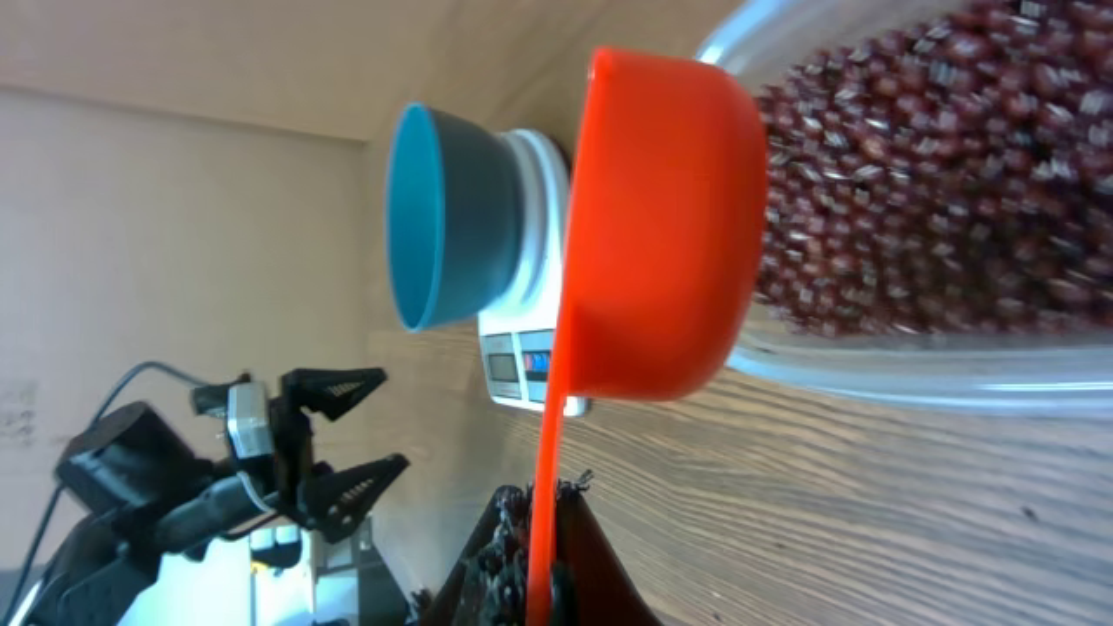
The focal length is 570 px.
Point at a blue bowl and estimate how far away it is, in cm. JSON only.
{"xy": [454, 192], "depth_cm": 35.0}
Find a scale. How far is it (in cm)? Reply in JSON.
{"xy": [519, 315], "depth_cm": 44.0}
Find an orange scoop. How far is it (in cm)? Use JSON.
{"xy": [666, 214], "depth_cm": 9.2}
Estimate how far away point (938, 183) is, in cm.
15.4
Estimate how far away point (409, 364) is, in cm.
85.4
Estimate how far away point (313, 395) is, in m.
0.493
